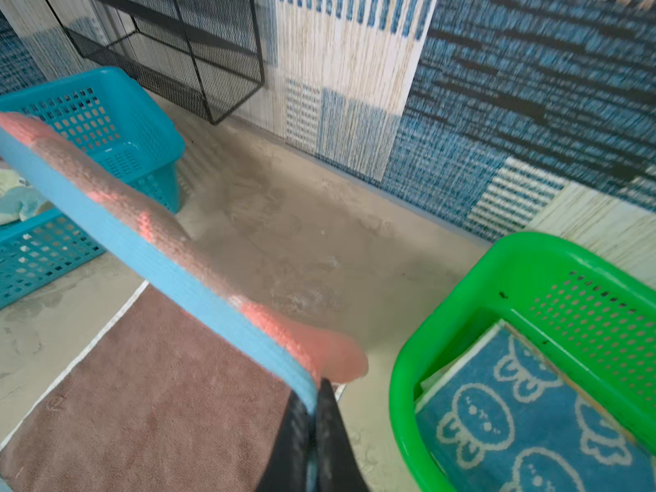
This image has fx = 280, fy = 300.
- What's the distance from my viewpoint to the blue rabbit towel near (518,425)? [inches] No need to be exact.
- 10 in
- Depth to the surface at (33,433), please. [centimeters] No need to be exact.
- 25 cm
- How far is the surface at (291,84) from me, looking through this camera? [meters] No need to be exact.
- 0.44 m
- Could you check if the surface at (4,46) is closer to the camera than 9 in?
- No
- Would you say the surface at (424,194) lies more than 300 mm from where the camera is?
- Yes
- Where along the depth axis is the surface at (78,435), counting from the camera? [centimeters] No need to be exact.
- 25 cm
